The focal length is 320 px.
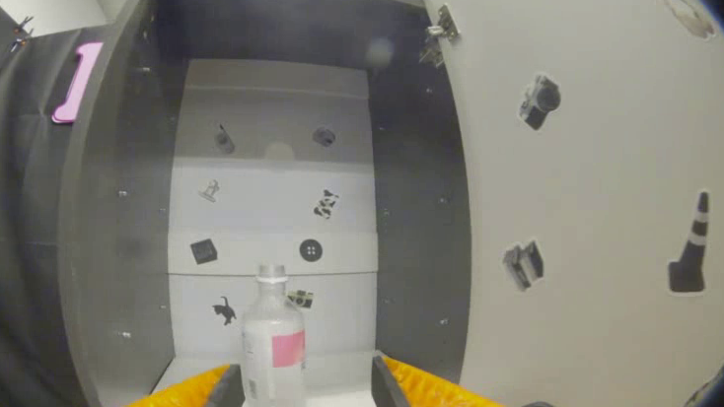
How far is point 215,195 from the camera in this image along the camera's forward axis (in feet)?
1.686

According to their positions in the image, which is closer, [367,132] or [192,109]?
[192,109]

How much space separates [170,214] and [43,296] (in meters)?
0.516

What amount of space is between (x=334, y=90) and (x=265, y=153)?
224mm

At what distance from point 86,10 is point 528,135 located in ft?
8.867

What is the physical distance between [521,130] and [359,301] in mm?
443

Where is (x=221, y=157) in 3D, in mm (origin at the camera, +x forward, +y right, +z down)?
(531, -255, -99)

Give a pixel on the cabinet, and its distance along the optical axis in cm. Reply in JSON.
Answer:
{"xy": [126, 192], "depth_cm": 27.4}

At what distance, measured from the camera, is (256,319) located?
0.270 m

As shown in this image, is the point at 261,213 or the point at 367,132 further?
the point at 367,132

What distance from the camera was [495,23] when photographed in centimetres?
25.4

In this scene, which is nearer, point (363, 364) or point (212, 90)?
point (363, 364)

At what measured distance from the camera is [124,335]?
0.234 metres

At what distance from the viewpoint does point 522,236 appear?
0.254 metres

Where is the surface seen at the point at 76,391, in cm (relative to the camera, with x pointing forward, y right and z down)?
(43.0, -74.0, 60.1)

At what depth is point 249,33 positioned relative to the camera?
45.3 centimetres

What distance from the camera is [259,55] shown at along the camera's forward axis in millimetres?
550

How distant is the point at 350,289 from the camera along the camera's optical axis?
562mm
